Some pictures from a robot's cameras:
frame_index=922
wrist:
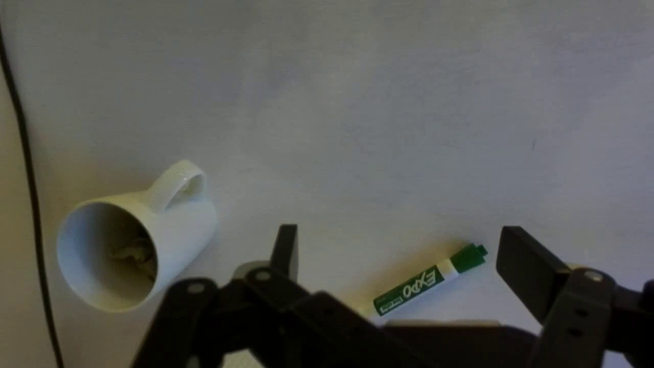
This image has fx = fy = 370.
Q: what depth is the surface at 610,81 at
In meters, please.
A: 0.279
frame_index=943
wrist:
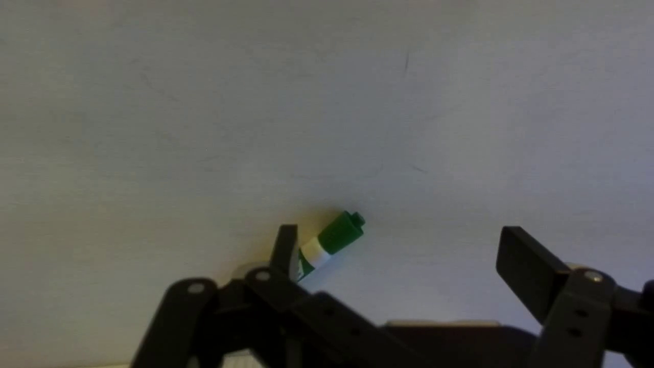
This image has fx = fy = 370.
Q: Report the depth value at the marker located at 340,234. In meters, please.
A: 0.228
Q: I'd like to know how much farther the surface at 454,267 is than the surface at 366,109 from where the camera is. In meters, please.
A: 0.042
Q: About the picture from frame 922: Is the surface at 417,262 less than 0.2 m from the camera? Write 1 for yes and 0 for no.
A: 0
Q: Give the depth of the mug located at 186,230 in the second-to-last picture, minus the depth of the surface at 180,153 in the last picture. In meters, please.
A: 0.079
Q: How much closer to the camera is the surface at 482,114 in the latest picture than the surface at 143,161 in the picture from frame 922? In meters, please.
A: 0.143
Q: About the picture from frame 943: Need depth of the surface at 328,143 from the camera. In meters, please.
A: 0.219
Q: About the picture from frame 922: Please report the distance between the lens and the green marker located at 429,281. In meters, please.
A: 0.327
